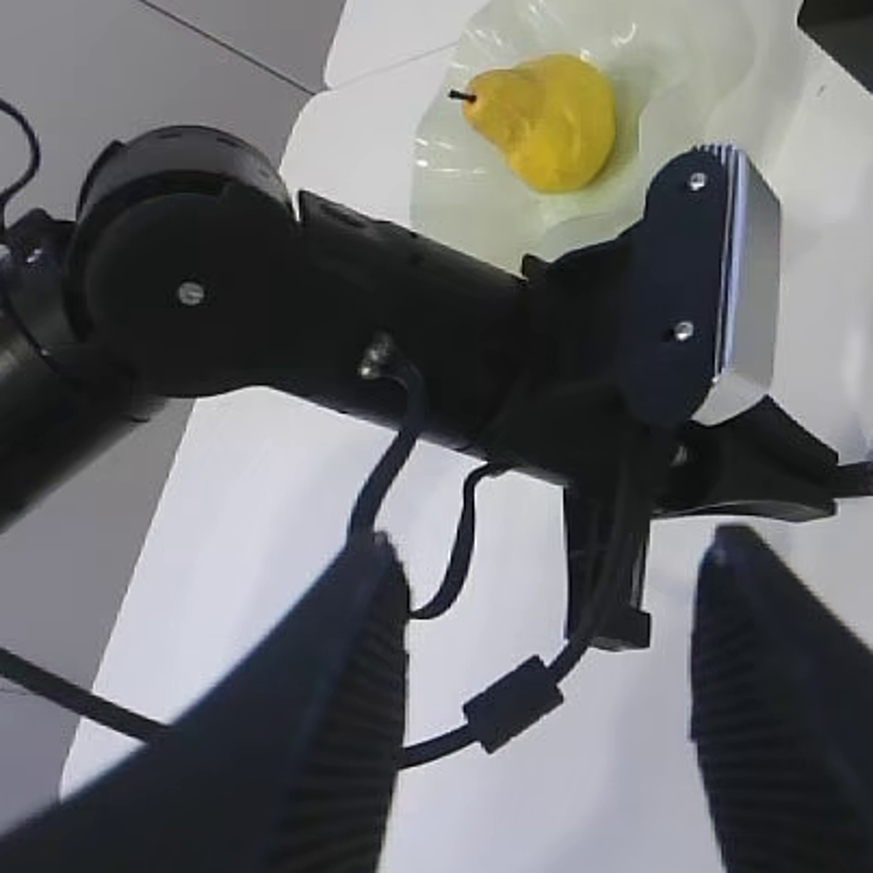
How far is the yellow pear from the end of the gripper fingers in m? 0.449 meters
